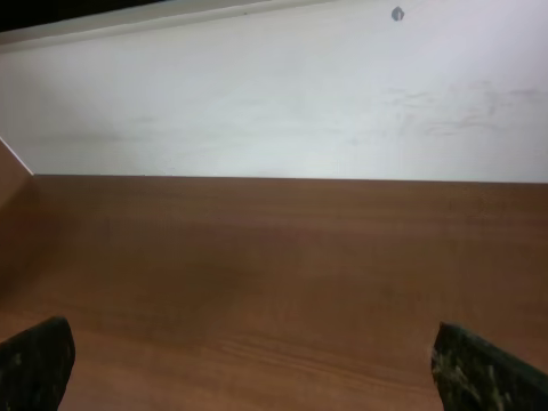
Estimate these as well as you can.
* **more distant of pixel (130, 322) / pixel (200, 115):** pixel (200, 115)
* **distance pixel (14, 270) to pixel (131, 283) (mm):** 331
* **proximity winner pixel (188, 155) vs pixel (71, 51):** pixel (71, 51)
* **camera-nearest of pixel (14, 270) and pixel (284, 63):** pixel (284, 63)
